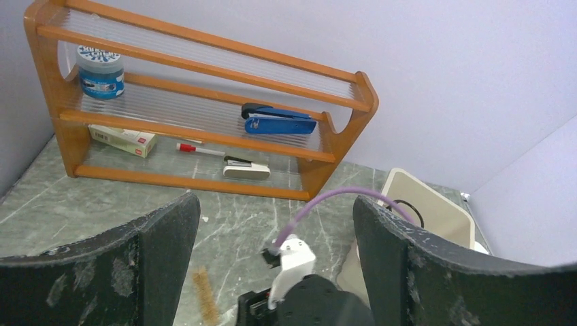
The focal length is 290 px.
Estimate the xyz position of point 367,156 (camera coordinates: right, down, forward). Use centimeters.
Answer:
(23.2, -2.4, 85.3)

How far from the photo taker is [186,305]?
1.550 feet

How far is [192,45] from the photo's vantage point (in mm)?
451

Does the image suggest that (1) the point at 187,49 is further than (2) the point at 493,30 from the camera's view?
No

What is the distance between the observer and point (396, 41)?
606 mm

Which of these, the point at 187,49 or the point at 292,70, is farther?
the point at 292,70

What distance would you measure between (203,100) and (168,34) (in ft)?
0.499

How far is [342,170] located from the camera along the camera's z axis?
82.7 cm

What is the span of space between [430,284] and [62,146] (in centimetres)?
57.6

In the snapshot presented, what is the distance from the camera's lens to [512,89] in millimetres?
692

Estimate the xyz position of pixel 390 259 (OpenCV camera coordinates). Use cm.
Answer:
(3.3, 3.1, 9.5)

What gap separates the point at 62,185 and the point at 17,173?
3.08 inches

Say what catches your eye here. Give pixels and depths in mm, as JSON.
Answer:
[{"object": "wooden shelf", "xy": [204, 47], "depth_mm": 460}]

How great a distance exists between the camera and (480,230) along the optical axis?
2.938ft

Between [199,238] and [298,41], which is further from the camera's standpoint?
[298,41]

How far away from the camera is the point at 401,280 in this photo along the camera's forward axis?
0.086 metres

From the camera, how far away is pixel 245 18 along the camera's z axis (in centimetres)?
56.5

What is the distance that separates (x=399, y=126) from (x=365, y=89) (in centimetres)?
29.3
